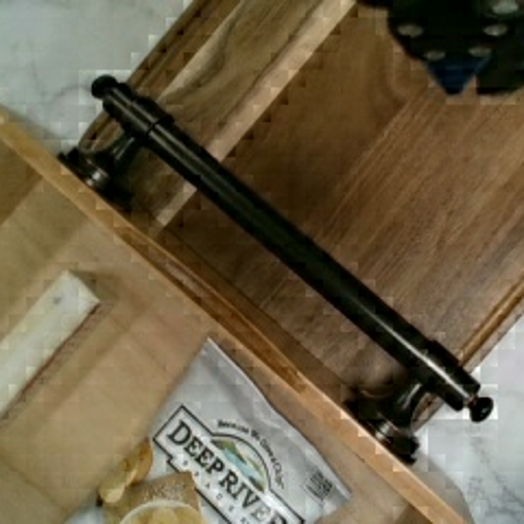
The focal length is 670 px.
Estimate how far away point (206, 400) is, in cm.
42.2
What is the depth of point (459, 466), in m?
0.45
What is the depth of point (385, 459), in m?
0.35
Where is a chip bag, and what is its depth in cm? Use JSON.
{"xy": [241, 459], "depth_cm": 41.0}
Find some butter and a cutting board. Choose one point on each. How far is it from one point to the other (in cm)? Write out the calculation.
Butter: at (20, 352), depth: about 42.4 cm
Cutting board: at (481, 186), depth: about 44.4 cm
Difference across the image: about 31.2 cm
Depth difference = 44.4 - 42.4 = 2.0 cm
Total distance = sqrt(difference across the image^2 + depth difference^2) = sqrt(31.2^2 + 2.0^2) = 31.3 cm
